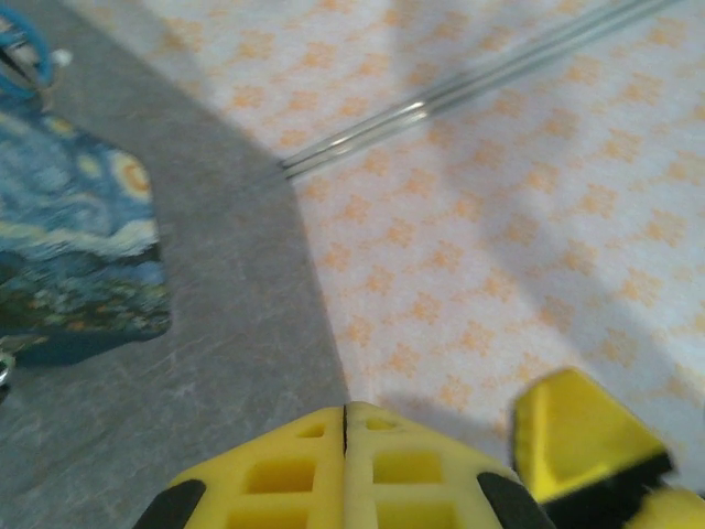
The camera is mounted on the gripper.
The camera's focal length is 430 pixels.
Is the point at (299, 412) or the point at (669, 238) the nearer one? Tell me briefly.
I'd say the point at (299, 412).
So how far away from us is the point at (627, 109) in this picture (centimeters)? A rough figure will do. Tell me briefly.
Depth: 67 cm.
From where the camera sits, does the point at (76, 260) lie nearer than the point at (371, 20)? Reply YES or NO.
YES
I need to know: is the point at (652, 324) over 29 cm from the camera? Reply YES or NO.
YES
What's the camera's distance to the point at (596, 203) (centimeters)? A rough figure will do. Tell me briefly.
Around 66 cm.
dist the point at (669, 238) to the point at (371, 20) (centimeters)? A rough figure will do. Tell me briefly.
Estimated: 52 cm.
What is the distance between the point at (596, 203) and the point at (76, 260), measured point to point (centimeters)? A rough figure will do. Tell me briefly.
About 69 cm, straight-line.
